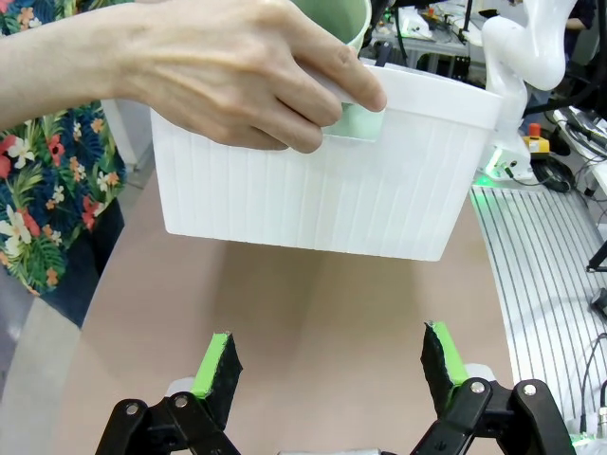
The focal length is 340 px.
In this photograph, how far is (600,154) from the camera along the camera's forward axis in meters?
0.765

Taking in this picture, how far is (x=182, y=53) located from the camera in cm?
13.3

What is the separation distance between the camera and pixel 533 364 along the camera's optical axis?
519 millimetres

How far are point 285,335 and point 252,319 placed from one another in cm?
4.8

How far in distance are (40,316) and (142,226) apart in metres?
1.452

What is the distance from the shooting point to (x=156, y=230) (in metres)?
0.529

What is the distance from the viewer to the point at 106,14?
0.419 ft

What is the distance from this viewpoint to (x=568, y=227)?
0.725m

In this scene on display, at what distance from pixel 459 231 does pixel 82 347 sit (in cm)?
60.9

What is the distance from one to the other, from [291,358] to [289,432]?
0.092m

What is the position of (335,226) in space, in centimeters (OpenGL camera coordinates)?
(2.0, 1.7, -28.6)

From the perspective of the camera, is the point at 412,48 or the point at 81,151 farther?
the point at 412,48

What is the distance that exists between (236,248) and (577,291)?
2.395 feet

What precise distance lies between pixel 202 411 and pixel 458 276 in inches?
18.34

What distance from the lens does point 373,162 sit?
9.62 inches

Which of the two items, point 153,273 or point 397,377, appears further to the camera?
point 153,273

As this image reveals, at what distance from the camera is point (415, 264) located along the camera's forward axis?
1.621 ft

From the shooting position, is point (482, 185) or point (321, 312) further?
point (482, 185)

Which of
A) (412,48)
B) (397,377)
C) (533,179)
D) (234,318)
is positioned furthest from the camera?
(412,48)

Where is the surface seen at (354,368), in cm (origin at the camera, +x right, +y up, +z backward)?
(5.3, -14.8, -39.8)

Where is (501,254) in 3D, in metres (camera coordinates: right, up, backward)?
(0.419, -0.017, -0.677)

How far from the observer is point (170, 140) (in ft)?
0.770

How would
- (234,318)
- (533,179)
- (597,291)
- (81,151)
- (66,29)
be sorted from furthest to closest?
(533,179) → (597,291) → (81,151) → (234,318) → (66,29)
